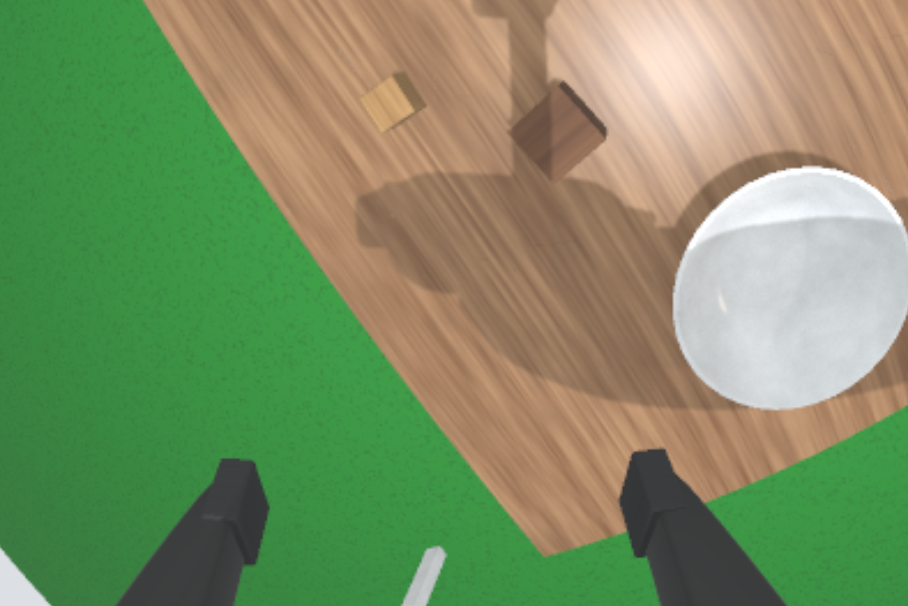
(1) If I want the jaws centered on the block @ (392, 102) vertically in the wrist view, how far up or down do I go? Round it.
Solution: 1 in up
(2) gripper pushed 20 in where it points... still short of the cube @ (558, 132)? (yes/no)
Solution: no
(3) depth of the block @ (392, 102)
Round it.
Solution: 13 in
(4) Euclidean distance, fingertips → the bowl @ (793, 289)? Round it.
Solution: 12 in
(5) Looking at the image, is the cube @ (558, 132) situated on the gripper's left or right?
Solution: right
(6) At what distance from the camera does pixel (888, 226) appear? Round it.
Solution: 10 in
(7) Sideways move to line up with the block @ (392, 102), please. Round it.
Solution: 1 in left
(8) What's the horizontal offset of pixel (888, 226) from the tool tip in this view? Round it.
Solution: 10 in right
